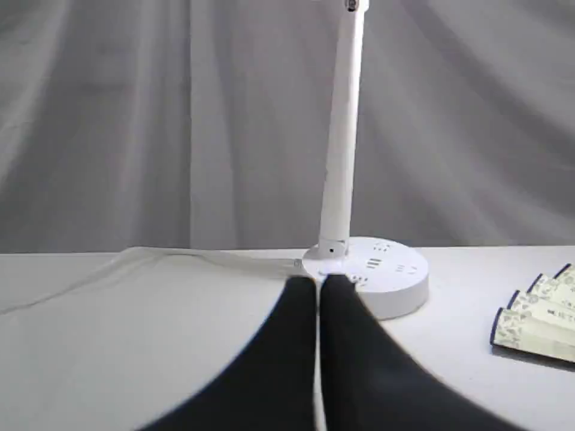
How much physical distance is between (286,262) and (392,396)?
609 millimetres

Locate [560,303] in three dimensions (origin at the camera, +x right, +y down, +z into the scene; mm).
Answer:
(293, 94, 578)

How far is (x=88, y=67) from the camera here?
1360 millimetres

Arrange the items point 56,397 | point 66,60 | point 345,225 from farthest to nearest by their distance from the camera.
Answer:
1. point 66,60
2. point 345,225
3. point 56,397

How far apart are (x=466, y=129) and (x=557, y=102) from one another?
0.25 metres

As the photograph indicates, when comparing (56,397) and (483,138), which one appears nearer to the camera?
(56,397)

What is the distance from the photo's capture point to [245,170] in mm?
1426

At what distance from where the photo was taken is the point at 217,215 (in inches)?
57.56

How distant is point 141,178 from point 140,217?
0.11 meters

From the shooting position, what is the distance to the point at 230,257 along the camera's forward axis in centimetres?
69.8

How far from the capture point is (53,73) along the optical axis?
1.36 meters

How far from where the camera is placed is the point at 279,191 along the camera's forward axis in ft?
4.73

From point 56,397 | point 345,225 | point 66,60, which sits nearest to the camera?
point 56,397

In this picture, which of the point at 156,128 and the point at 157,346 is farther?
the point at 156,128

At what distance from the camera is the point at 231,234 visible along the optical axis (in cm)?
147.9

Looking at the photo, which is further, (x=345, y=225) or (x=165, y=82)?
(x=165, y=82)

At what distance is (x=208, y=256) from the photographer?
704mm

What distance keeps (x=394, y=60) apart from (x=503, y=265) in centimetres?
89.8

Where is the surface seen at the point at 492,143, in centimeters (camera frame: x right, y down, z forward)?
(57.3, -20.1, 148.1)

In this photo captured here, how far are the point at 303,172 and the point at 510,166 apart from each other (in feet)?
1.94

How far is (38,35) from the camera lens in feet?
4.41

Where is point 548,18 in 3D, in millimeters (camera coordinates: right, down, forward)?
(693, -523, 1387)

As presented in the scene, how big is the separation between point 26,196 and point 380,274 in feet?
3.85
